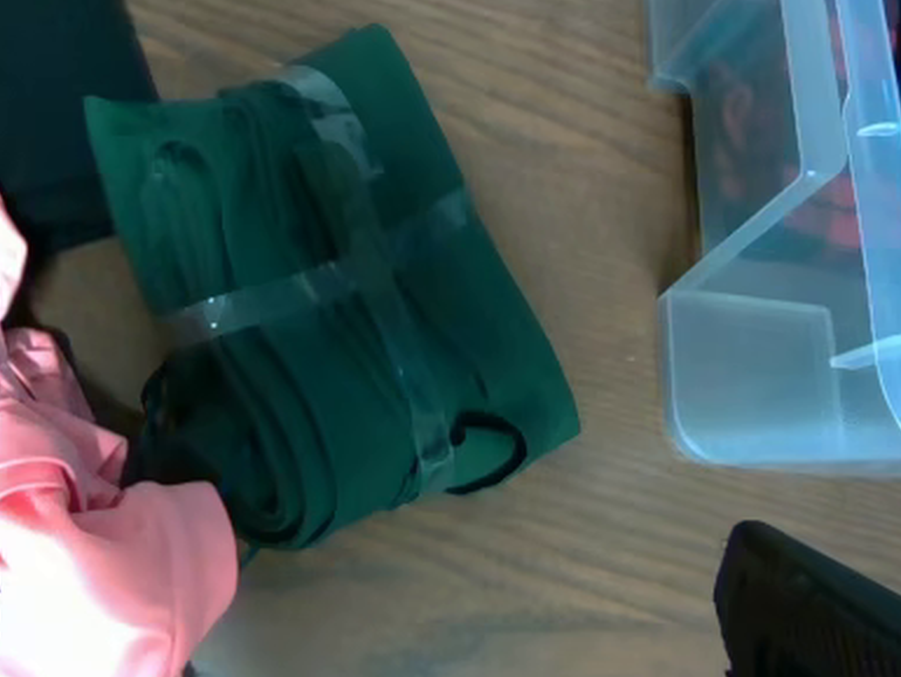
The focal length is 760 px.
Is a small leftward camera yaw a good way to centre the green cloth at 237,197? yes
In a per-half count of items, which half's total, right or left, does the green cloth at 237,197 not add to? right
